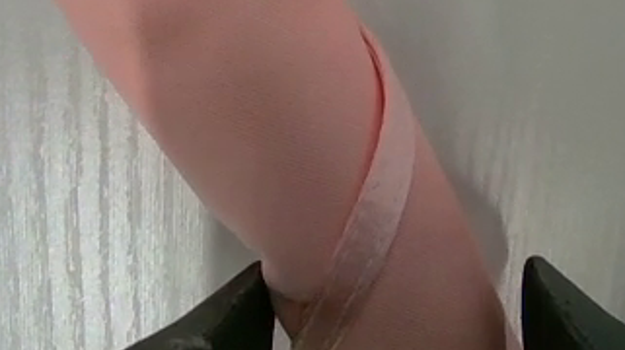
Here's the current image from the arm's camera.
Follow the gripper's pointing line: does it get within 0.9 in of the cloth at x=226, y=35? True or false? False.
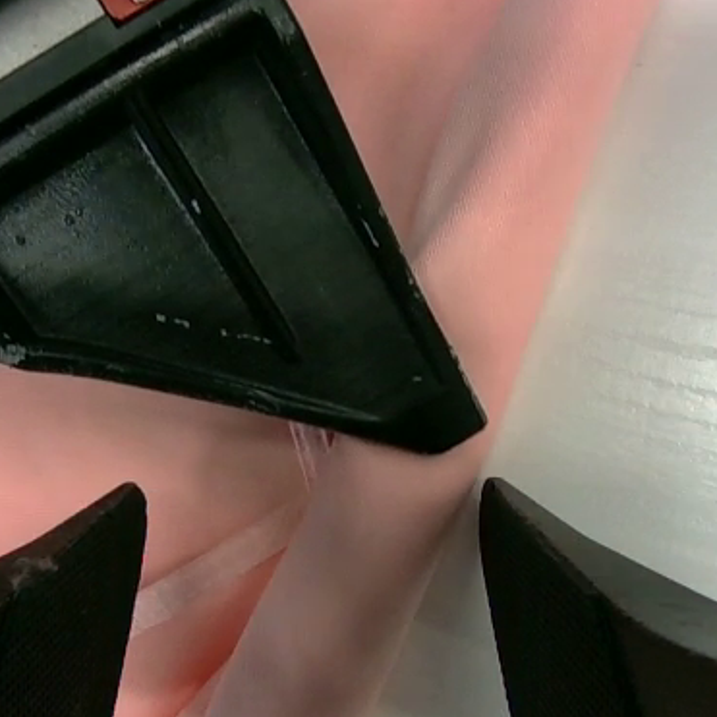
Follow the gripper's pointing line: does it get within 2 in of the cloth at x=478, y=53? True or false? False.
